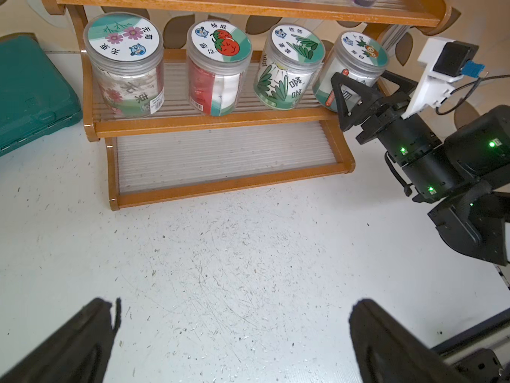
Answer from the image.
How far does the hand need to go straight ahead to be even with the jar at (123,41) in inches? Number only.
9.7
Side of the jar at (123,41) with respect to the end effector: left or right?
left
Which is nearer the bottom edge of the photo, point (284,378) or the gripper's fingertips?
point (284,378)
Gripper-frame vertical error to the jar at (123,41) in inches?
up: 3.2
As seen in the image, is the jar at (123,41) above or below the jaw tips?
above
